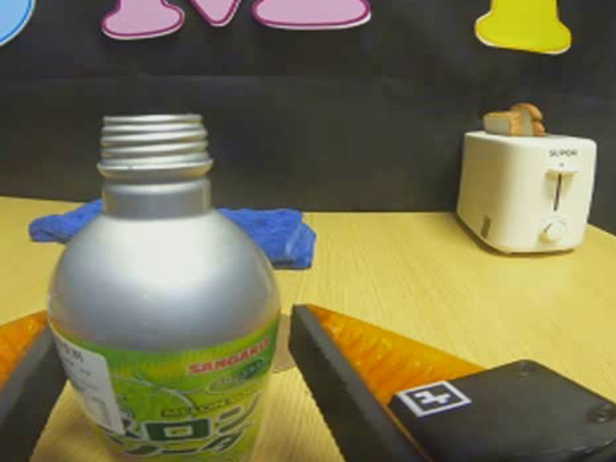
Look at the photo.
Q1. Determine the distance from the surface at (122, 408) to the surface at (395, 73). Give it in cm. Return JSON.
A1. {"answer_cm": 58}

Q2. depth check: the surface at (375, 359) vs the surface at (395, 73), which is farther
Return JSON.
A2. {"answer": "surface at (395, 73)"}

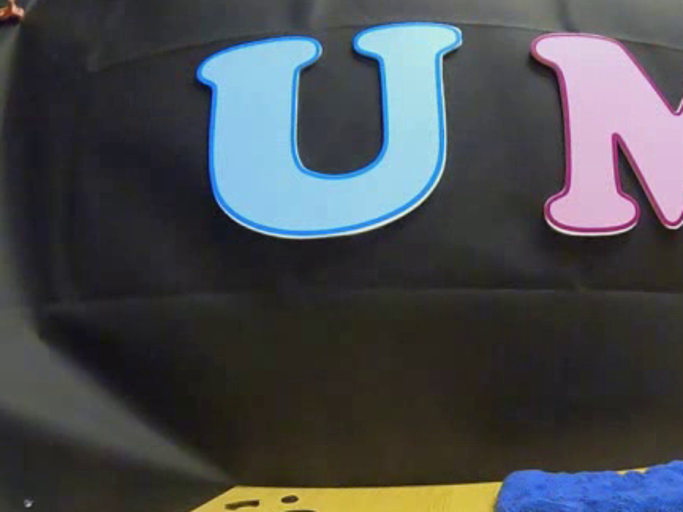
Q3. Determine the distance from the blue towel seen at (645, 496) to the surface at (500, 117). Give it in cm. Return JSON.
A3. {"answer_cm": 51}

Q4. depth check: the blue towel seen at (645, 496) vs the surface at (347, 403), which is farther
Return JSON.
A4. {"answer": "surface at (347, 403)"}

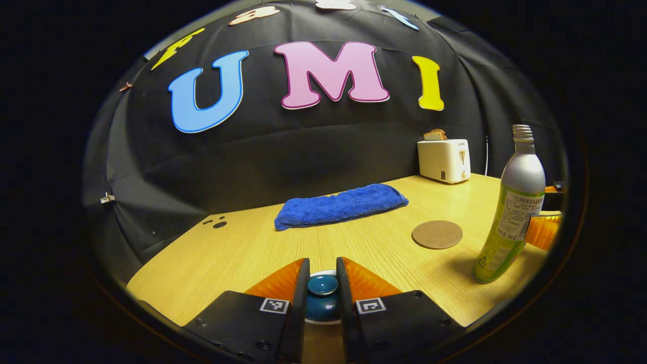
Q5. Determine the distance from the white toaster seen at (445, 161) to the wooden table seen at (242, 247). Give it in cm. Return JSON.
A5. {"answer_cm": 66}

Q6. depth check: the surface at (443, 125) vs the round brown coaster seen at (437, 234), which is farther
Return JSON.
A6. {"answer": "surface at (443, 125)"}

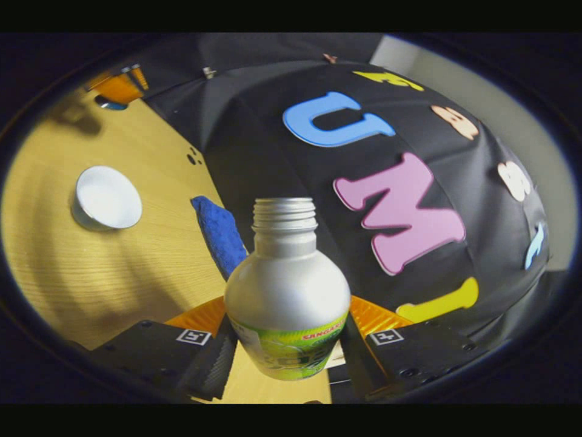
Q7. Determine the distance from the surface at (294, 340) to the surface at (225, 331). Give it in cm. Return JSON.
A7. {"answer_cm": 4}

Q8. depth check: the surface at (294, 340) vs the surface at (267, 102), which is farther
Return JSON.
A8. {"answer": "surface at (267, 102)"}

